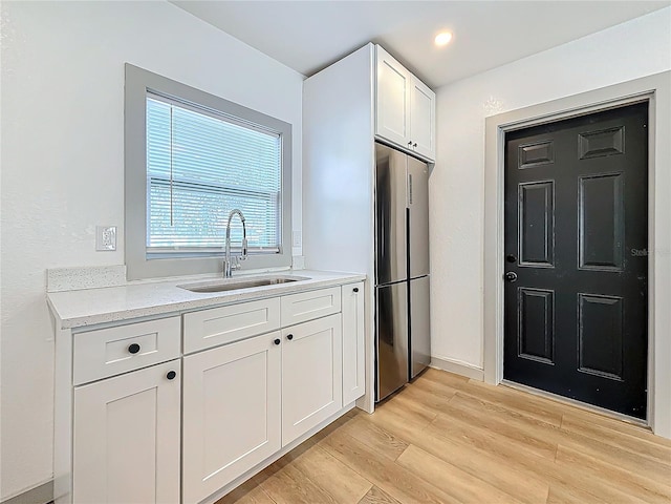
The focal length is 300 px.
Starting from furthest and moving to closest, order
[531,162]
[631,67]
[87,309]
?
[531,162] → [631,67] → [87,309]

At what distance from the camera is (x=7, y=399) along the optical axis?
127 centimetres

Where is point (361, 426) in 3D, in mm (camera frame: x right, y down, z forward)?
(163, 1111, 1926)

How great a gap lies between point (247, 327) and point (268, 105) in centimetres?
170

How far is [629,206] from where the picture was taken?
6.51 feet

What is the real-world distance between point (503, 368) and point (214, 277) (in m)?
2.39

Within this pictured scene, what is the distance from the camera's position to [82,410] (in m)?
0.95

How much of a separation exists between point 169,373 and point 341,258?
136 centimetres

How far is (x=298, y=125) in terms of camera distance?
2.49 m

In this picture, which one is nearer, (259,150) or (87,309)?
(87,309)

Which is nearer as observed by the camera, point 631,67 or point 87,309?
point 87,309

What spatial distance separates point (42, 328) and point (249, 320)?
0.92 m

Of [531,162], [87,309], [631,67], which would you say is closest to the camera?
[87,309]

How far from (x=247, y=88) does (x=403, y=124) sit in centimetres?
117

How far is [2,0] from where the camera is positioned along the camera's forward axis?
4.19ft

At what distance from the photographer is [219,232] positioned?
6.78ft

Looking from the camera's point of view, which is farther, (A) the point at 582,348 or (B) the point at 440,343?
(B) the point at 440,343

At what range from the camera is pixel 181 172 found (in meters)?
1.88

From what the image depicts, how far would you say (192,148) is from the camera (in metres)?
1.93

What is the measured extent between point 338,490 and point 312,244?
157 cm

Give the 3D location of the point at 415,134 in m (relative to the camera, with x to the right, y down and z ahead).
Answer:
(0.66, -0.96, 2.48)

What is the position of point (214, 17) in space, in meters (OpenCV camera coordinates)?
(-0.74, -1.44, 1.86)

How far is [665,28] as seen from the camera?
1809 millimetres
